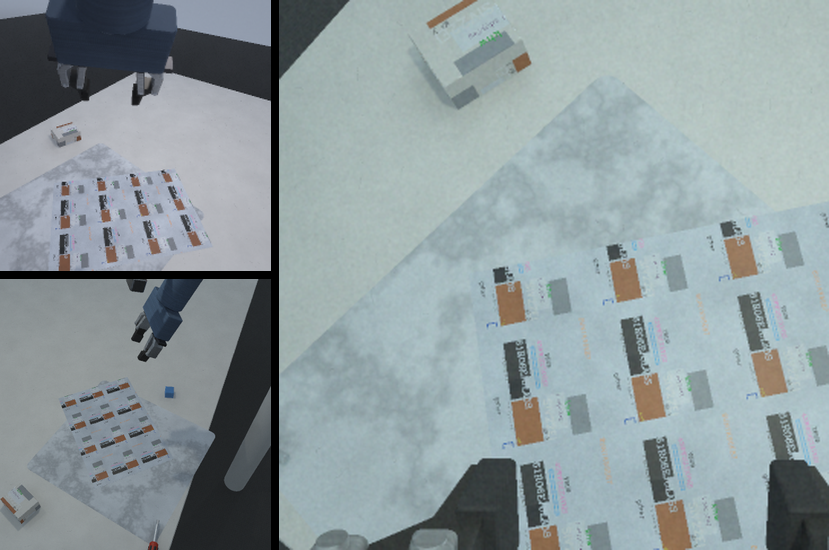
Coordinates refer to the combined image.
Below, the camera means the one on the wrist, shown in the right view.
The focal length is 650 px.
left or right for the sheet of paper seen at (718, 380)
right
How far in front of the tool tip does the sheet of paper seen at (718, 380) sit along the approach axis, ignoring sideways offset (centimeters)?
28.3 cm
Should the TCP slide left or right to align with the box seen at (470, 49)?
left
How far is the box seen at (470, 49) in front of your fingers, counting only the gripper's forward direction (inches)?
14.6 in
